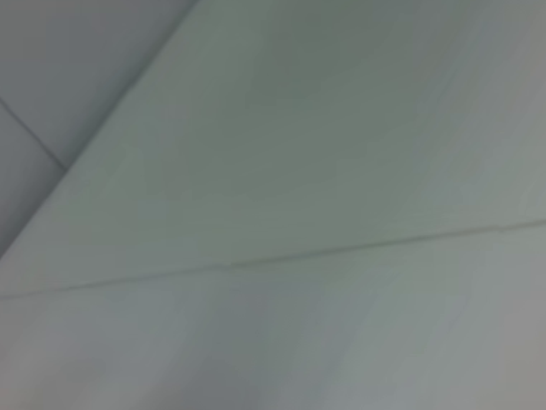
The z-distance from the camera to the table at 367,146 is 25in.
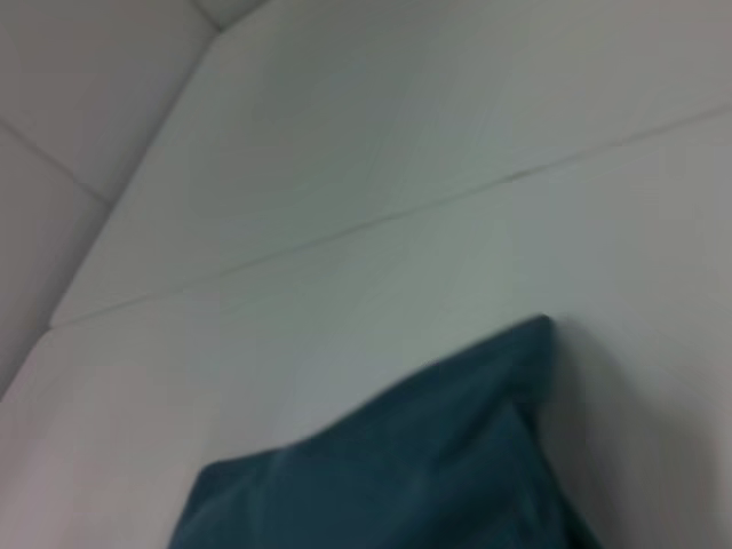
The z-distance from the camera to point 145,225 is 35in.
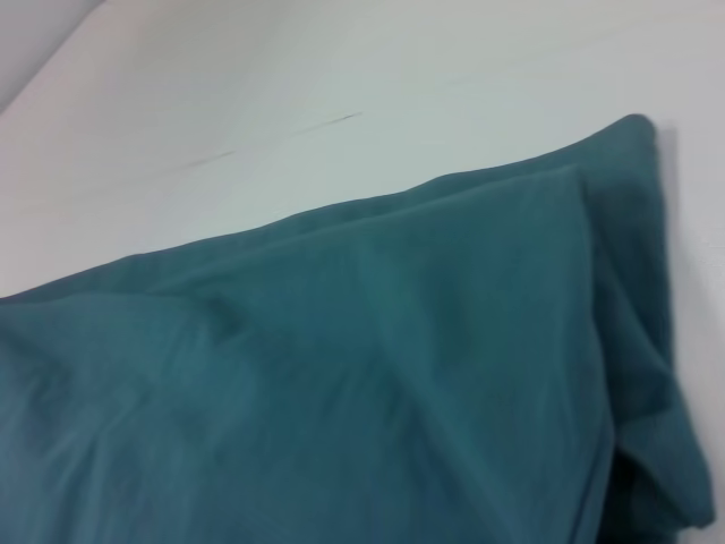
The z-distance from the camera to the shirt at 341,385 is 12in.
